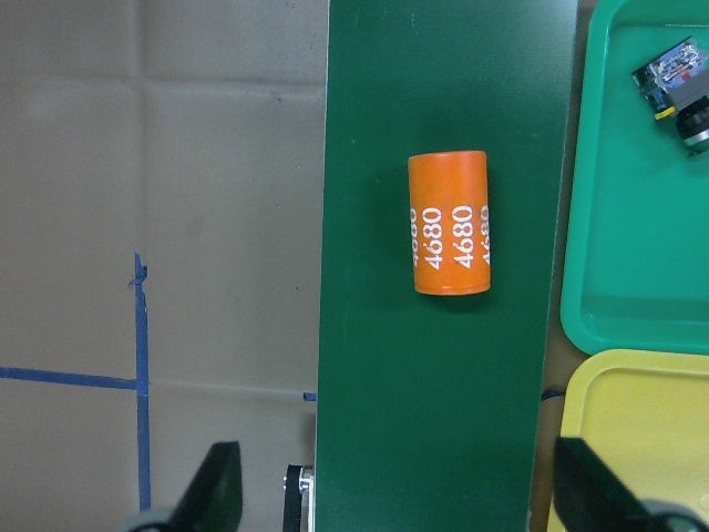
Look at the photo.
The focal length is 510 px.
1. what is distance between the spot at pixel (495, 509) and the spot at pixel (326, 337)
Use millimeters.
167mm
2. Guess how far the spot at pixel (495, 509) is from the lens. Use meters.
Depth: 0.352m.
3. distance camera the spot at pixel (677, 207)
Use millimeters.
Estimated at 379mm.
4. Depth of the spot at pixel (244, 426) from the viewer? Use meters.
Roughly 0.431m from the viewpoint.
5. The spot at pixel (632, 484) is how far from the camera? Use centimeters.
It's roughly 41.1cm from the lens.
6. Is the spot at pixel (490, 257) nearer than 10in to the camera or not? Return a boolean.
false
